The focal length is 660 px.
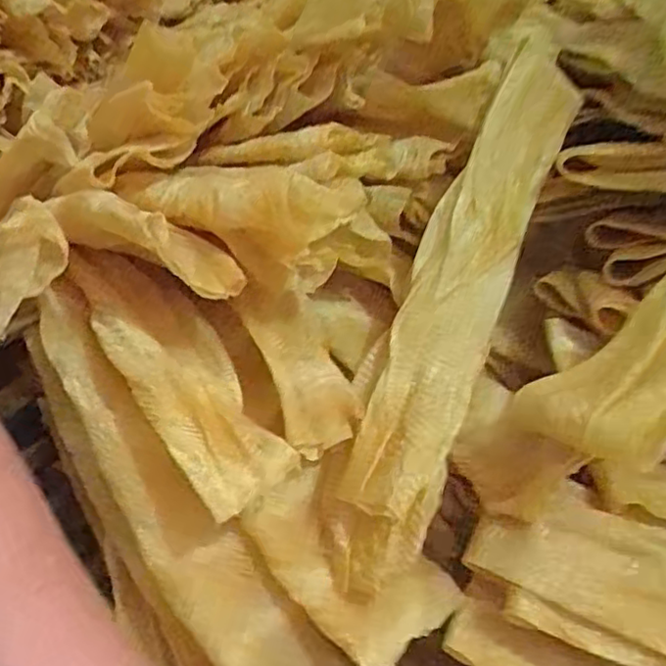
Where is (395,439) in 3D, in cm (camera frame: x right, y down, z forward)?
(3.7, 6.2, 38.8)

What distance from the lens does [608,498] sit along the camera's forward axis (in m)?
0.405

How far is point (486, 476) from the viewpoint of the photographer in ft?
1.348

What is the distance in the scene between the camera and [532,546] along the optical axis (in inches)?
15.50

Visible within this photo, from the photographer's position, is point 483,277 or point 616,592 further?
point 483,277

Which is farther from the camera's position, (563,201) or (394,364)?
(563,201)

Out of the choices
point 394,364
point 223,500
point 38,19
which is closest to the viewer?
point 223,500

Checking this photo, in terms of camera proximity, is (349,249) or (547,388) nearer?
(547,388)

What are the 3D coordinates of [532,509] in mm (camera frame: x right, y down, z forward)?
(121, 107, 400)

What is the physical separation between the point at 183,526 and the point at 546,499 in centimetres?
22.1

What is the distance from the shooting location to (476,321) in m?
0.420

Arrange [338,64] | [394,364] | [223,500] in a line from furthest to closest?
[338,64], [394,364], [223,500]

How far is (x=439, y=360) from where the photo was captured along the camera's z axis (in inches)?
16.12

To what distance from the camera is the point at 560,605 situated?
0.378 m

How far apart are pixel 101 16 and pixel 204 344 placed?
13.88 inches

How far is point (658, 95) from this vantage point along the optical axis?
0.497 m

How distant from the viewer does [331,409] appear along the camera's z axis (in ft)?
1.337

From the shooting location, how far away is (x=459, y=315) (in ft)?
1.382

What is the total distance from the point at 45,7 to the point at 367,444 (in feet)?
1.532

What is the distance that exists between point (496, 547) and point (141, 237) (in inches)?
10.78

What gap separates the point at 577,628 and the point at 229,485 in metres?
0.212

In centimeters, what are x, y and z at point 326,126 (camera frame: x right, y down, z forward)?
(-0.4, -13.7, 43.8)

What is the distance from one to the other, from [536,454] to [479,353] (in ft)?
0.233
